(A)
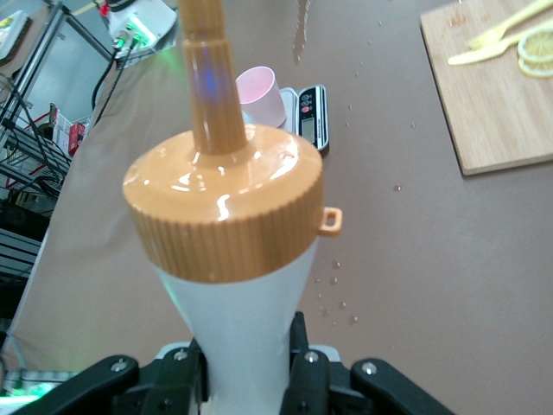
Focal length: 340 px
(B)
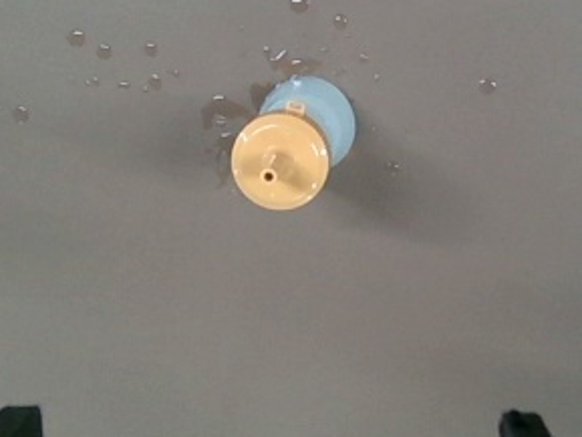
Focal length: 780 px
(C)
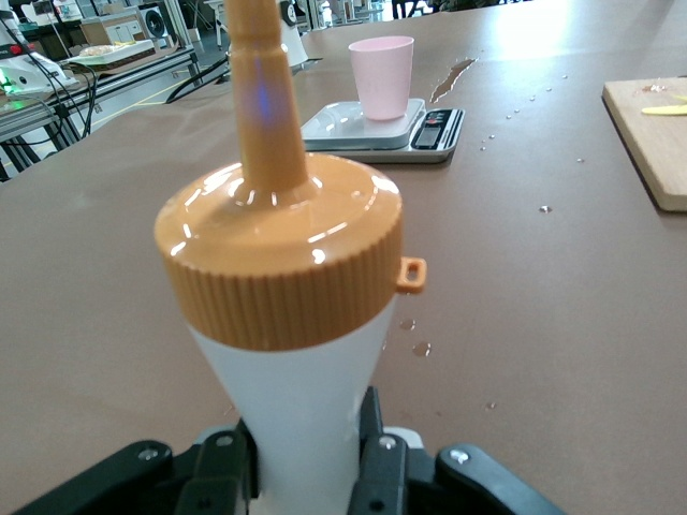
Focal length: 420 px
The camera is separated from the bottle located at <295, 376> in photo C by 8.9 centimeters.
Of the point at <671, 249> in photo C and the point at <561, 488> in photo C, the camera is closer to the point at <561, 488> in photo C.
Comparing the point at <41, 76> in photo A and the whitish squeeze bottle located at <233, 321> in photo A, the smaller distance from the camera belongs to the whitish squeeze bottle located at <233, 321> in photo A.
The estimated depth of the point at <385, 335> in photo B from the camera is 60.6 centimeters.
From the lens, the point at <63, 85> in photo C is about 139.2 centimeters away.
